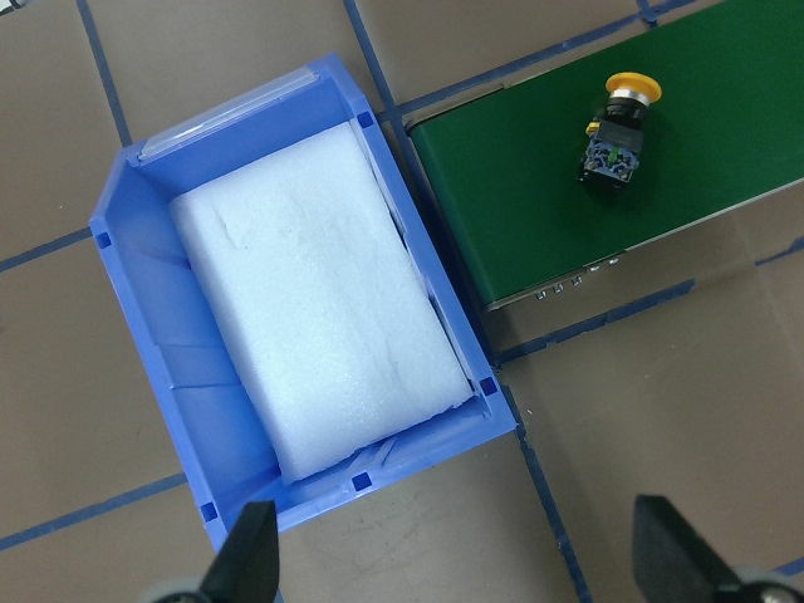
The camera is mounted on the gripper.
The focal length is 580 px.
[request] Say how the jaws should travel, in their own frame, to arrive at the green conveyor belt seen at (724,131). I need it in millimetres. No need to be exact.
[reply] right: 224, up: 156, forward: 287
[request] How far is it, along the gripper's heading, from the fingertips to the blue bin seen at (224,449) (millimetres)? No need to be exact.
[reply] 234
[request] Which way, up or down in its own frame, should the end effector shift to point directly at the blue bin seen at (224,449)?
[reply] down
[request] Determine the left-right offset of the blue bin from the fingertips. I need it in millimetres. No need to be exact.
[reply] left: 137
